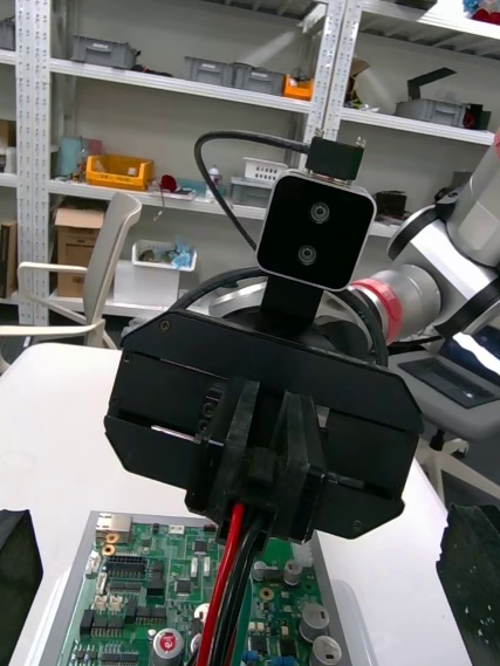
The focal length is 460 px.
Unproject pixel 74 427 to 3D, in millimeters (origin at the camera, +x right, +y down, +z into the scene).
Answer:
(-271, 146, 713)

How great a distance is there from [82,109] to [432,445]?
8.136 ft

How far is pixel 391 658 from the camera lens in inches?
17.99

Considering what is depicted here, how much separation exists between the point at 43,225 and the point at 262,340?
2.514 m

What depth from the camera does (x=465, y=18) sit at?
2.237 metres

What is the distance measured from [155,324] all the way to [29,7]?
98.85 inches

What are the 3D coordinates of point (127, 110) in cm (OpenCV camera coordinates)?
(-69.9, -126.7, 255.3)

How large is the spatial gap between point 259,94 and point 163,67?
0.662 m

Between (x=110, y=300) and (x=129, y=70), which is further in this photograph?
(x=110, y=300)

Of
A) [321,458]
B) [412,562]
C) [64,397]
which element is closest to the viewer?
[321,458]

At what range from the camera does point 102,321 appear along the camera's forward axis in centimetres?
119.9

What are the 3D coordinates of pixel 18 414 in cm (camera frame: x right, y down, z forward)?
(-36.2, 12.8, 72.0)

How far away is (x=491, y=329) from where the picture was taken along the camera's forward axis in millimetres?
1683

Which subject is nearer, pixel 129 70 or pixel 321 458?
pixel 321 458

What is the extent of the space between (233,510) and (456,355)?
1853 mm

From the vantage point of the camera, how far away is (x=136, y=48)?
247.1cm

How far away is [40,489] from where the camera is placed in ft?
1.923

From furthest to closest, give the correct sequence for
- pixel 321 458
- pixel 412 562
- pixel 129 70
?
pixel 129 70 > pixel 412 562 > pixel 321 458

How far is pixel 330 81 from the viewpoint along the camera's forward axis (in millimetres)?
2256

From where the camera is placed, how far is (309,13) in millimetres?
2308

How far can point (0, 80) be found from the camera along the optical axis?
2376 millimetres

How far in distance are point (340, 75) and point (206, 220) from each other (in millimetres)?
1089
